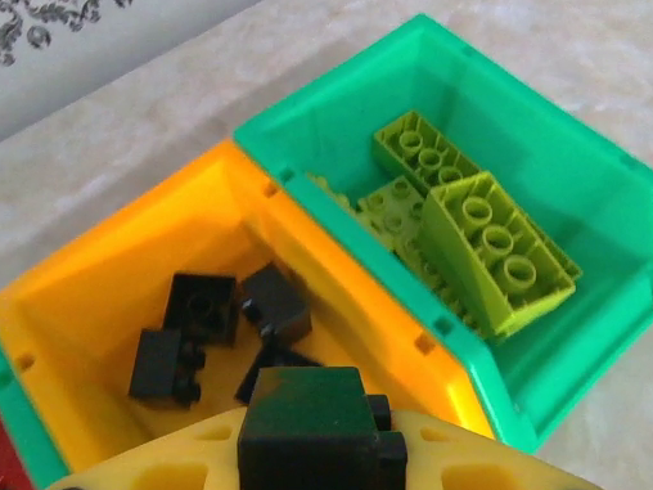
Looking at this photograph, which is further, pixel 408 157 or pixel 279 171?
pixel 408 157

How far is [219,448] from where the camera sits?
0.075 m

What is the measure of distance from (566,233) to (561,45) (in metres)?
0.172

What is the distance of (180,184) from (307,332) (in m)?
0.097

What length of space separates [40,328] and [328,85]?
0.531 feet

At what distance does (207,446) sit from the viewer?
0.076 m

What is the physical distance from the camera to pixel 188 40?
0.366 metres

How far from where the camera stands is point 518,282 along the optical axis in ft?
0.682

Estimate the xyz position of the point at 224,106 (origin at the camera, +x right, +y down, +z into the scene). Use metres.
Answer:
(-0.068, -0.092, 0.337)

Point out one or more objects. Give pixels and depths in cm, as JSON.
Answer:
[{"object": "orange-yellow container", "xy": [85, 328], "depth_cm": 22.6}, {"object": "black lego", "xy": [309, 444], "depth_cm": 6.7}]

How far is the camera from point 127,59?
35.7cm

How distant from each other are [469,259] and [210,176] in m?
0.115

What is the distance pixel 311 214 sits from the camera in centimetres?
20.5

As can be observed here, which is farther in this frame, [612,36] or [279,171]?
[612,36]

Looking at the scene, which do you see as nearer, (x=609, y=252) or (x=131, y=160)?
(x=609, y=252)

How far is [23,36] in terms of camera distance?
0.304 meters

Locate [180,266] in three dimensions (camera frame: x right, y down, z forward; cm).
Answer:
(-7.2, 1.1, 24.9)

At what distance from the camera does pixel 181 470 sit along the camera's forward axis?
0.070 metres
